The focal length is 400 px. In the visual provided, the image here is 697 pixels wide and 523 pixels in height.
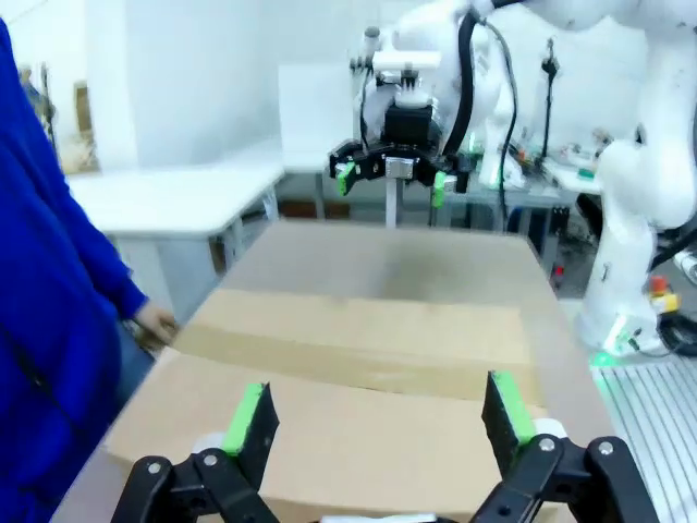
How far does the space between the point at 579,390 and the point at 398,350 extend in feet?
0.883

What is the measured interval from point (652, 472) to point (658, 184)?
1.489 feet

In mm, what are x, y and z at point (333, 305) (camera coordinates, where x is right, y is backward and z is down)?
(-16, -437, 42)

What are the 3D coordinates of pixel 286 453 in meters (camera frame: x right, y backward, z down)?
(-0.045, -0.267, 0.137)

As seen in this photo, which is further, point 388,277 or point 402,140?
point 388,277

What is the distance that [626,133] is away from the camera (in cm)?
289.7

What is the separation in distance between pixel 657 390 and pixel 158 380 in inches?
31.93

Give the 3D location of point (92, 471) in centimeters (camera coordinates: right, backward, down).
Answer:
(-28.1, -32.7, 22.3)

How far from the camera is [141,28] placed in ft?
5.151

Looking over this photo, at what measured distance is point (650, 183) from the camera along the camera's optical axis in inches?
19.67

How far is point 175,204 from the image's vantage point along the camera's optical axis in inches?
42.52

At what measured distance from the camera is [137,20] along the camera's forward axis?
5.008 feet

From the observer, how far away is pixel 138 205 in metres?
1.105

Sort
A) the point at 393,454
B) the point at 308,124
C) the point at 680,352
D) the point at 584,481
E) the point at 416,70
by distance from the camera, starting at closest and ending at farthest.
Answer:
1. the point at 584,481
2. the point at 393,454
3. the point at 416,70
4. the point at 680,352
5. the point at 308,124

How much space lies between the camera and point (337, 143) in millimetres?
2028

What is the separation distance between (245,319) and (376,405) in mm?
176

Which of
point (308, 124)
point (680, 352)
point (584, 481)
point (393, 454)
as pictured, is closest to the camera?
point (584, 481)

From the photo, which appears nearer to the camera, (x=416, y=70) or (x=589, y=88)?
(x=416, y=70)

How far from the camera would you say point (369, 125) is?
1.624 feet

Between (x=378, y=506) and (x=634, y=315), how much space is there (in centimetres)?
68.7

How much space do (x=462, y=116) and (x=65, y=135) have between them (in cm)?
378.1

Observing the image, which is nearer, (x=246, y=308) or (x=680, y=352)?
(x=246, y=308)

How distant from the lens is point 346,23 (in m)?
2.707
